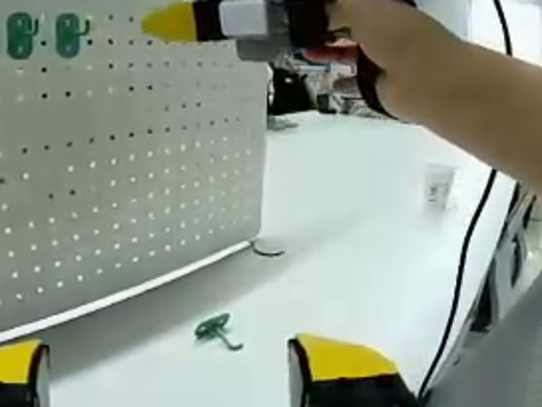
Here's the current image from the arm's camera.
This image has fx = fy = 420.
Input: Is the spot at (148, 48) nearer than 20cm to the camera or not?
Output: no
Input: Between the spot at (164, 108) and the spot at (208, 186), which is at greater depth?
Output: the spot at (208, 186)
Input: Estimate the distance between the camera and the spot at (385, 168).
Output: about 117.2cm
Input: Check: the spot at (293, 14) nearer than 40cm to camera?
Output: yes
